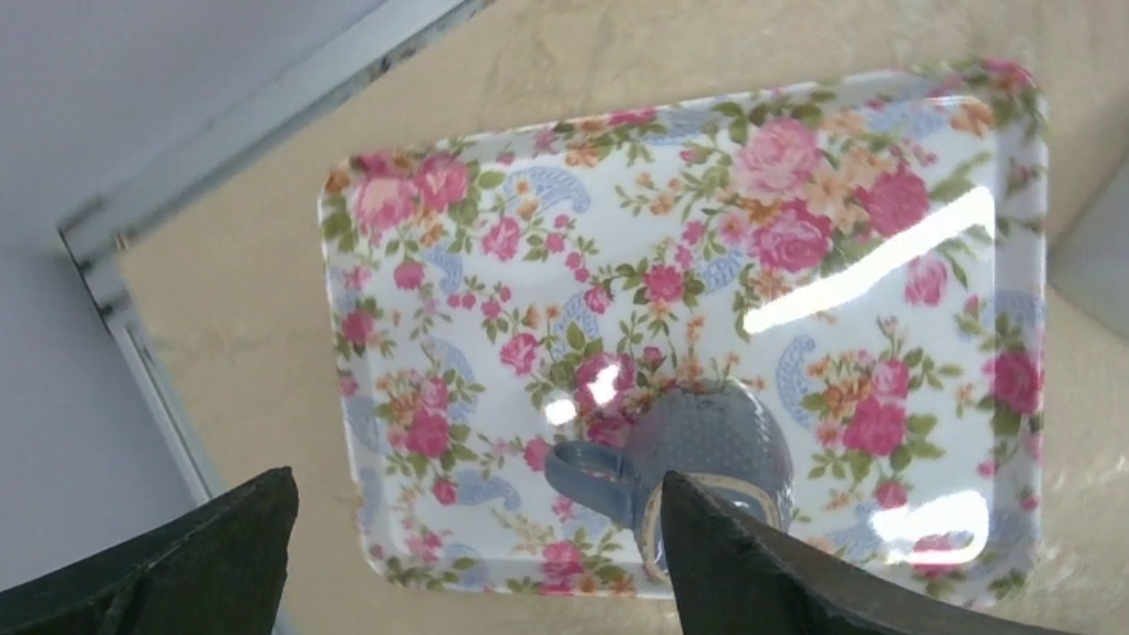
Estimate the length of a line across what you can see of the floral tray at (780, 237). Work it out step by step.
Physical span: about 29.6 cm
Edges: (335, 332), (1042, 332)
Span in the image = 1042 - 335 = 707 px
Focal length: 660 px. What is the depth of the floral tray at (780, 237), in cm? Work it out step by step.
Depth = focal length * physical span / span in the image = 660 * 29.6 / 707 = 27.6 cm
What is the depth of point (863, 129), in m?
0.26
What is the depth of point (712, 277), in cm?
28.2
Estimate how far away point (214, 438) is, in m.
0.37
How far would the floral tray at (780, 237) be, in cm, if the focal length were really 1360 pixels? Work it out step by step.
Depth = focal length * physical span / span in the image = 1360 * 29.6 / 707 = 56.9 cm
